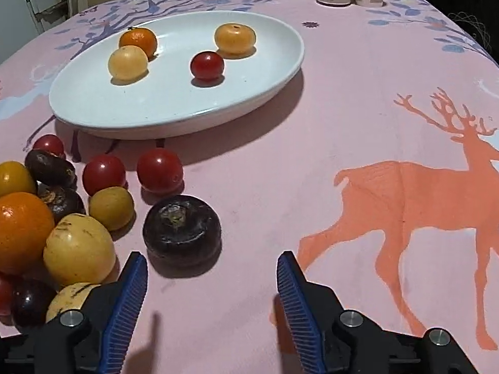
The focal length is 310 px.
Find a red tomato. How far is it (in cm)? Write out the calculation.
Pixel: (159, 167)
Endpoints: (137, 171), (183, 171)
Size in pixels = 183 − 137 = 46 px
Real size ≈ 2.9 cm
Depth = focal length × real size / size in pixels = 310 × 2.9 / 46 = 19.5 cm
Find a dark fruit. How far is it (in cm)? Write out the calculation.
Pixel: (181, 227)
Endpoints: (142, 230), (221, 230)
Size in pixels = 221 − 142 = 79 px
Real size ≈ 4.1 cm
Depth = focal length × real size / size in pixels = 310 × 4.1 / 79 = 16.1 cm
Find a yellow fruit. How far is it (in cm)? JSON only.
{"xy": [79, 249], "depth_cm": 14.2}
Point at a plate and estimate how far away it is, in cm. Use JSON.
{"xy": [161, 105], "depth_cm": 27.1}
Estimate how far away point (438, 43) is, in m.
0.32
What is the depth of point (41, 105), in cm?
33.6
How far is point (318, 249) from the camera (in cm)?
15.8
